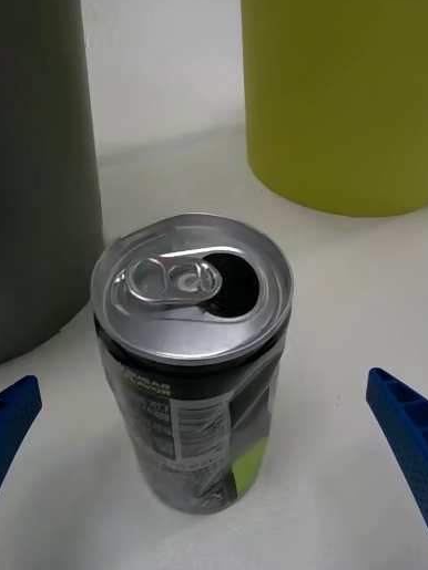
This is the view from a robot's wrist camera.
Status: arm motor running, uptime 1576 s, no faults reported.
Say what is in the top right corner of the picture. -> A yellow-green cylindrical container
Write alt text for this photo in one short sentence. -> An opened, dented drink can stands on a white surface between blue gripper fingers.
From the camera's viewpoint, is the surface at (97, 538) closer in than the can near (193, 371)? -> nope
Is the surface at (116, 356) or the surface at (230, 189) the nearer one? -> the surface at (116, 356)
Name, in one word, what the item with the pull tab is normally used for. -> Drinking
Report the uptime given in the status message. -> 1576 s
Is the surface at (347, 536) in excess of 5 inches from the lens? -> yep
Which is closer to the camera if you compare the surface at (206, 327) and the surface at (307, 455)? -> the surface at (206, 327)
